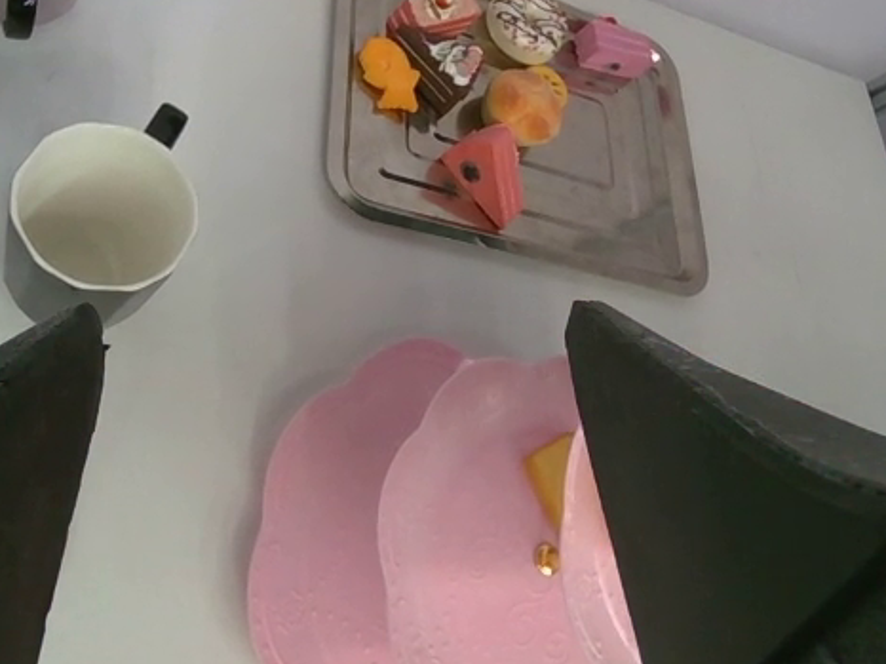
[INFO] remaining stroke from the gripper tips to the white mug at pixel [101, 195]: 20.3 centimeters
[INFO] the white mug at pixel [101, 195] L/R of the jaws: Left
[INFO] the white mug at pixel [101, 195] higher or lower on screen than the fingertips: Higher
